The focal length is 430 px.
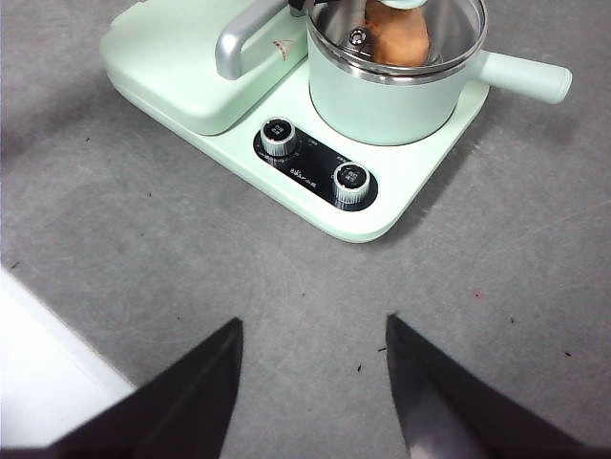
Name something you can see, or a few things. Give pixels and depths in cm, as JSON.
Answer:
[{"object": "potatoes", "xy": [396, 36], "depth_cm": 36.9}]

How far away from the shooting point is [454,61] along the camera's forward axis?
1.122ft

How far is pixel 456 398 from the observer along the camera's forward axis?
79mm

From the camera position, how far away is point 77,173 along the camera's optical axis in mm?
473

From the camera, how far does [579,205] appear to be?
0.45 m

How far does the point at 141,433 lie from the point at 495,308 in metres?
0.39

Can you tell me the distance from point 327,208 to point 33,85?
41.6 cm

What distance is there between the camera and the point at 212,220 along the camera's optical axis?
44.7 cm

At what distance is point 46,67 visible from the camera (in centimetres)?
54.5

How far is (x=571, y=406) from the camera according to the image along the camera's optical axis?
0.36 meters

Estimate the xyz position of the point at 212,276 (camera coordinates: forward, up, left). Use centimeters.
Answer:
(41.9, -4.8, 9.8)

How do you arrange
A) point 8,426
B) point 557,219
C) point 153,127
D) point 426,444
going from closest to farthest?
point 426,444 < point 8,426 < point 557,219 < point 153,127

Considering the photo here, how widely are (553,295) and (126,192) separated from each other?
0.44 m

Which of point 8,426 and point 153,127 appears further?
point 153,127

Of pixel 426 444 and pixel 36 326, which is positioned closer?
pixel 426 444

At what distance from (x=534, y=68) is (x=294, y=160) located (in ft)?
0.74

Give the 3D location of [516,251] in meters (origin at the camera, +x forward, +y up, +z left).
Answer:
(0.430, -0.024, -0.202)

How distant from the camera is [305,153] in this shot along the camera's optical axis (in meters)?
0.41
